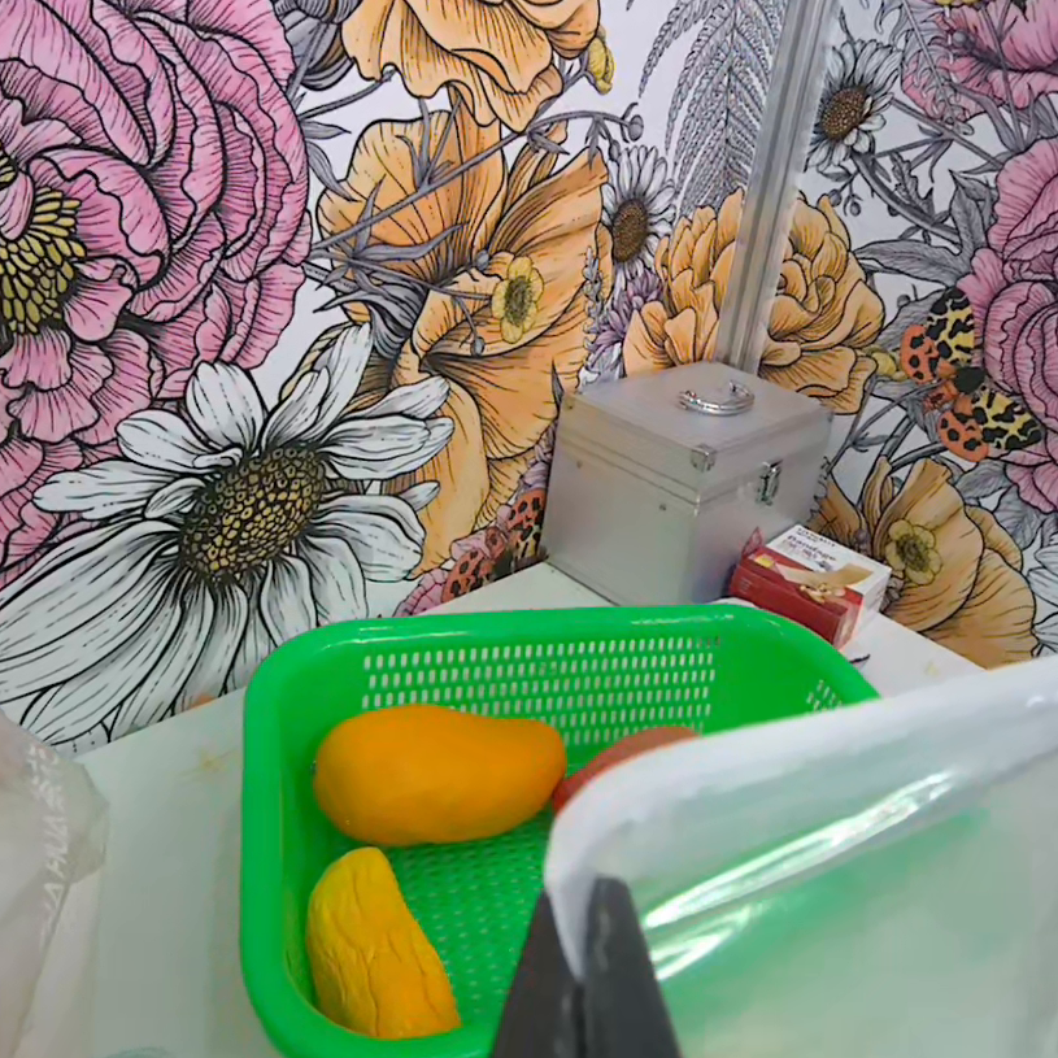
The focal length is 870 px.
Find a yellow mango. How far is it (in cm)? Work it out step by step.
Location: (422, 773)
Opposite edges: (314, 776), (562, 776)
Size in the image = 562 - 314 = 248 px
True size: about 14.3 cm
Distance = focal length * true size / size in the image = 870 * 14.3 / 248 = 50.2 cm
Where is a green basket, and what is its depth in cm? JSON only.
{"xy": [604, 675], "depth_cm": 58.4}
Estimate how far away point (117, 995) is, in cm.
41.0
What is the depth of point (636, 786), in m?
0.10
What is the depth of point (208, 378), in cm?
52.5
